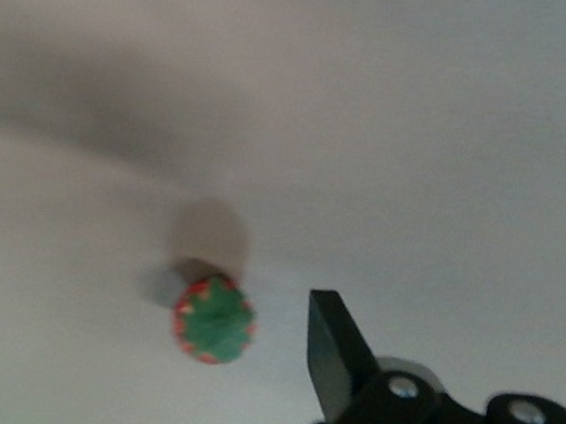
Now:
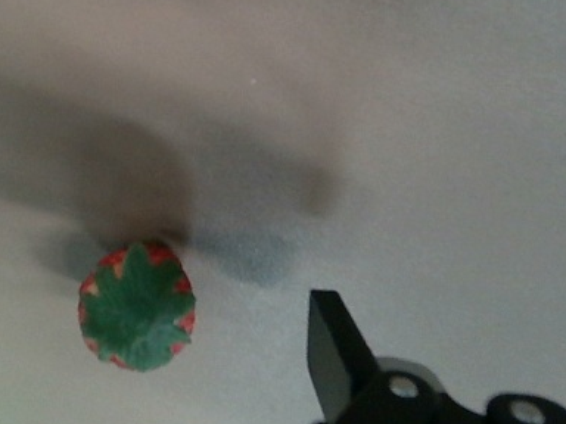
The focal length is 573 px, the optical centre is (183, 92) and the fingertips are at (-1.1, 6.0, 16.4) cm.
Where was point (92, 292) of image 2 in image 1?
[185, 312]
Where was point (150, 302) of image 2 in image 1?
[226, 317]
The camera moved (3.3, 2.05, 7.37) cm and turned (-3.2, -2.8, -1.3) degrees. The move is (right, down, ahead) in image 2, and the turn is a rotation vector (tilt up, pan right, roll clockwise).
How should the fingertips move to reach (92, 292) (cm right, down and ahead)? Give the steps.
Match in image 1: (185, 312)
Lens distortion: small
With the camera's turn undone = (185, 312) rotated by (3.2, 2.8, 1.3) degrees = (208, 277)
Disparity in x = 208 - 92 = 116 px
Pixels from centre = 208 - 183 = 25 px
Depth = (focal length · move right - pixels from centre · move ahead) / disparity = (573 · 3.3 - 25 · 7.37) / 116 = (1890.9 - 184.25) / 116 = 1706.65 / 116 = 14.7 cm
Right of the camera = (x - centre x) · depth / focal length = (92 - 183) · 14.7 / 573 = -2.3 cm
Down from the camera = (y - centre y) · depth / focal length = (292 - 92) · 14.7 / 573 = 5.1 cm
From the fingertips = (right, down, depth) - fingertips = (-2.3, 5.1, 14.7) - (-1.1, 6.0, 16.4) = (-1.2, -0.9, -1.7) cm
Between the fingers? maybe
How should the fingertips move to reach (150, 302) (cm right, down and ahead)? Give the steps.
Match in image 1: (226, 317)
Lens distortion: small
With the camera's turn undone = (226, 317) rotated by (3.2, 2.8, 1.3) degrees = (248, 283)
Disparity in x = 248 - 150 = 98 px
Pixels from centre = 248 - 183 = 65 px
Depth = (focal length · move right - pixels from centre · move ahead) / disparity = (573 · 3.3 - 65 · 7.37) / 98 = (1890.9 - 479.05) / 98 = 1411.85 / 98 = 14.4 cm
Right of the camera = (x - centre x) · depth / focal length = (150 - 183) · 14.4 / 573 = -0.8 cm
Down from the camera = (y - centre y) · depth / focal length = (302 - 92) · 14.4 / 573 = 5.3 cm
From the fingertips = (right, down, depth) - fingertips = (-0.8, 5.3, 14.4) - (-1.1, 6.0, 16.4) = (0.3, -0.7, -2.0) cm
Between the fingers? yes
